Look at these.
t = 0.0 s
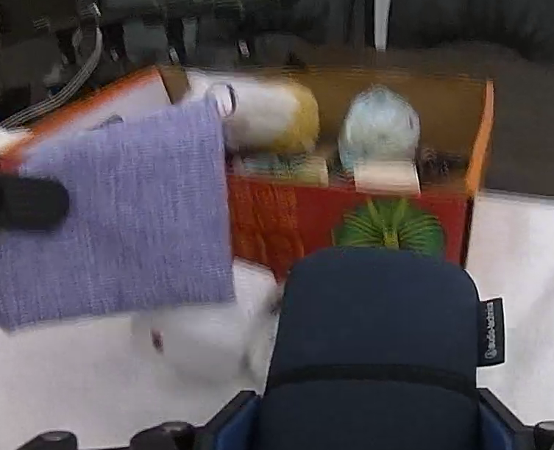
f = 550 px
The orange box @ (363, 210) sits 26.4 centimeters from the camera.
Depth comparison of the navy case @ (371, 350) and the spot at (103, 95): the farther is the spot at (103, 95).
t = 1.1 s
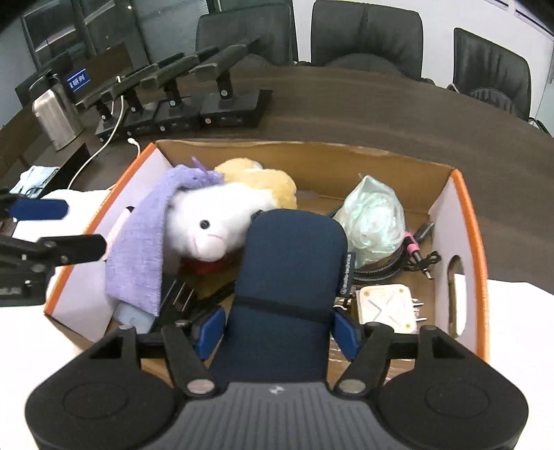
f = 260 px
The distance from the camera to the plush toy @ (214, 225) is 16.1 centimeters.
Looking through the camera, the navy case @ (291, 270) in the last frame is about 13.5 centimeters away.
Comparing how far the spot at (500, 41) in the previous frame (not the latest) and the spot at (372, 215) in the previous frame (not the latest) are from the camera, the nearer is the spot at (372, 215) in the previous frame (not the latest).
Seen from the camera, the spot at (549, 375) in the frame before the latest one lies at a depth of 22.3 centimeters.
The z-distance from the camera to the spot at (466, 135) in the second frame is 33.7 centimeters.
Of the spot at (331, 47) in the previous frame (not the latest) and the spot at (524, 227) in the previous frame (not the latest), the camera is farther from the spot at (331, 47) in the previous frame (not the latest).
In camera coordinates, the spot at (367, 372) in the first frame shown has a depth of 11.9 centimeters.
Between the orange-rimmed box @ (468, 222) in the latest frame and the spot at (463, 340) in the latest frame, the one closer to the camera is the spot at (463, 340) in the latest frame.
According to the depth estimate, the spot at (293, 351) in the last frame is 11.9 centimeters from the camera.
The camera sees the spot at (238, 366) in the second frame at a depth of 11.7 centimeters.
